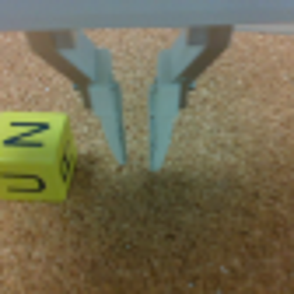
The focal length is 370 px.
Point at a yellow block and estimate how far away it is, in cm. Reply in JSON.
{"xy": [36, 152], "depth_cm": 17.6}
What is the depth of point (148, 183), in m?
0.207
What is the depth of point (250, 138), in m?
0.229
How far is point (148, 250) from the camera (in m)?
0.181
